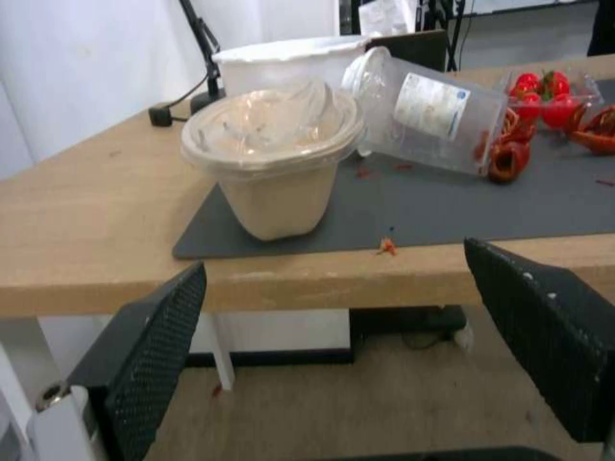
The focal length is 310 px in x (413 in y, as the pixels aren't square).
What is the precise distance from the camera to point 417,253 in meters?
0.23

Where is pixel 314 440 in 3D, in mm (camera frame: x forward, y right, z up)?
(1032, 23, -520)

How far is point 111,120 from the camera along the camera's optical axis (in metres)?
0.86

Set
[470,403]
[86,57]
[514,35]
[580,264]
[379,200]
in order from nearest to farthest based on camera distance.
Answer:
[580,264], [379,200], [86,57], [470,403], [514,35]

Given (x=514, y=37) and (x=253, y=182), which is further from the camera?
(x=514, y=37)

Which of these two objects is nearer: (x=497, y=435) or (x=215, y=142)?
(x=215, y=142)

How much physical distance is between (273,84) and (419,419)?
3.294 feet

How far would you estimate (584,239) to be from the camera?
0.22 m

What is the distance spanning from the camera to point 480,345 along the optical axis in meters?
1.24

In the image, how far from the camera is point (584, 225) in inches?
9.12

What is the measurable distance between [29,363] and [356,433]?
921 mm

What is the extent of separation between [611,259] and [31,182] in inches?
25.93

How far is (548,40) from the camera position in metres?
2.28

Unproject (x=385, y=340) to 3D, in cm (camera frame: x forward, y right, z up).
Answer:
(130.8, 32.9, -33.9)

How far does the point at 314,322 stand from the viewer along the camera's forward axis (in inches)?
47.03

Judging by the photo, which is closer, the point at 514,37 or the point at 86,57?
the point at 86,57

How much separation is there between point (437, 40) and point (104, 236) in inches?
25.82

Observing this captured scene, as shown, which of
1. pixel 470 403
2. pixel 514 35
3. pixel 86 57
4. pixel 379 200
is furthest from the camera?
pixel 514 35

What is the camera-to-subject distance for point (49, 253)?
0.30 meters

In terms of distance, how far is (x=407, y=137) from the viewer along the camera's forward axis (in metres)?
0.29

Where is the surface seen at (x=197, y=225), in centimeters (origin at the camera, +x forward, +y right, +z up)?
(29.4, -10.5, 0.6)

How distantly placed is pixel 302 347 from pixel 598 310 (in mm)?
1227

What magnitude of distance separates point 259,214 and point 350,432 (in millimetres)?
978
